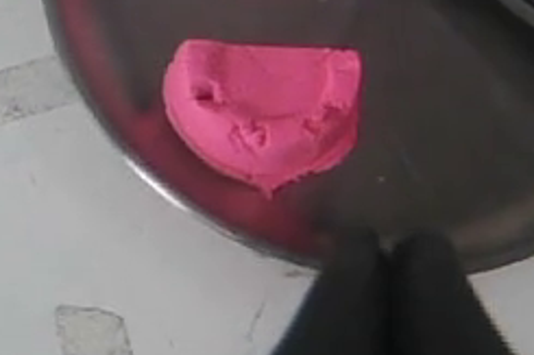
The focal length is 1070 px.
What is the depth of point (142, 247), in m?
0.368
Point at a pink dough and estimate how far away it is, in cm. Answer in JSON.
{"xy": [264, 112], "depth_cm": 36.7}
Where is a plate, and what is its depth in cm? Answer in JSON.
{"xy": [502, 138], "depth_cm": 41.0}
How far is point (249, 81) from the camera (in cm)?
37.2
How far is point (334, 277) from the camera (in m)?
0.103
